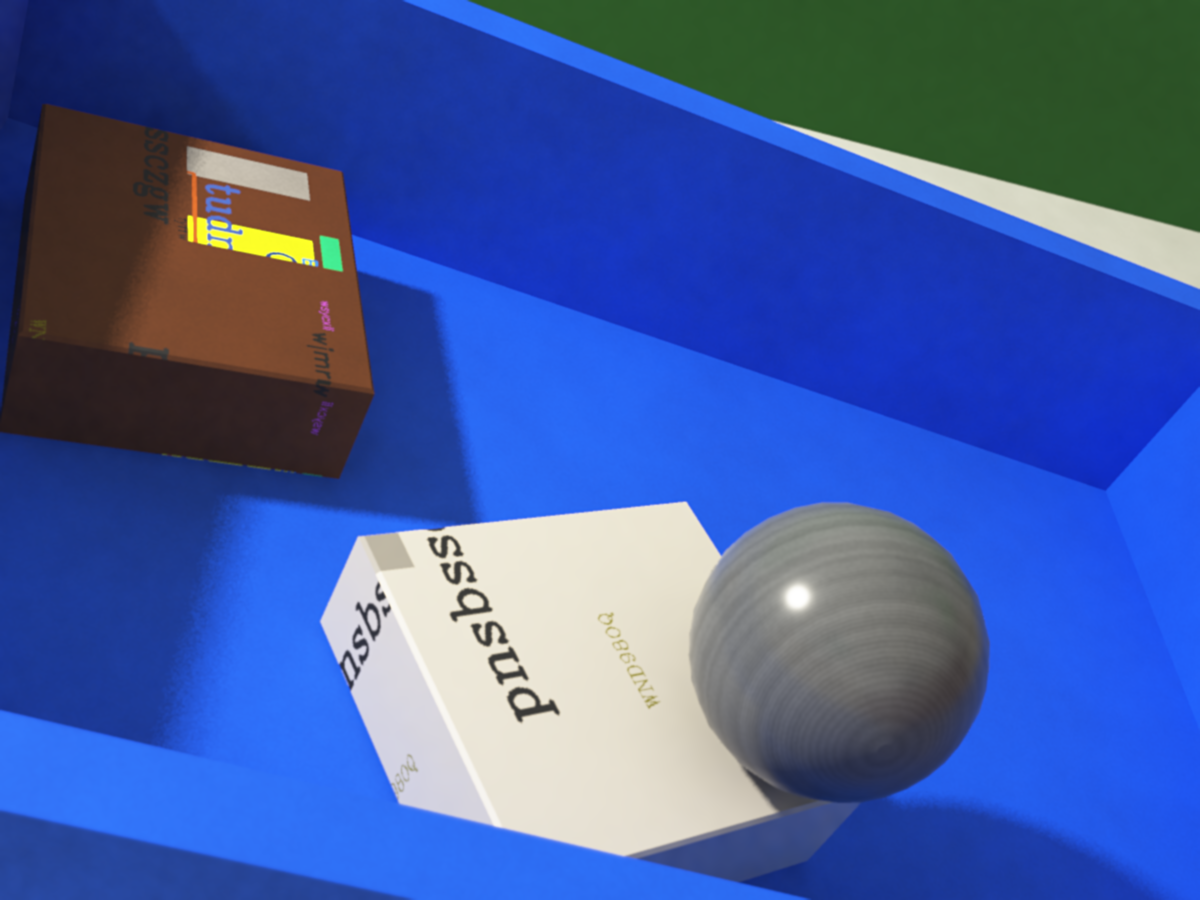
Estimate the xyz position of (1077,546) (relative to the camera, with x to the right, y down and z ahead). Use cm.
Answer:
(14.8, 3.0, 44.8)

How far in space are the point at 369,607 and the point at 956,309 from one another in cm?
22.0

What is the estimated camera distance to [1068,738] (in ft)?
1.247

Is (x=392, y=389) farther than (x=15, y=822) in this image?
Yes

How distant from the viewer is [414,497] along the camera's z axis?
1.133ft

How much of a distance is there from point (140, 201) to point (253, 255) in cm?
2.8

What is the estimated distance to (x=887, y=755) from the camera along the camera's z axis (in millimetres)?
254

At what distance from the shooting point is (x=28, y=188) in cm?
34.9

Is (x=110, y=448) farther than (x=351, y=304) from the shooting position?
No

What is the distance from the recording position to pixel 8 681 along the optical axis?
0.878 ft

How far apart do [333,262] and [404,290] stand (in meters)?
0.055

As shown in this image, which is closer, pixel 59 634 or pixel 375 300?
pixel 59 634

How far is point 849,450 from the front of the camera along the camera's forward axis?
1.426 feet

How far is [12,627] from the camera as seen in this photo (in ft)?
0.906

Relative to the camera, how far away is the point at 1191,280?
648 mm

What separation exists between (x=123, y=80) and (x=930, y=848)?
10.95 inches

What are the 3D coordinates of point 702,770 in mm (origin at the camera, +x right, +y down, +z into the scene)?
(20, 62, 281)
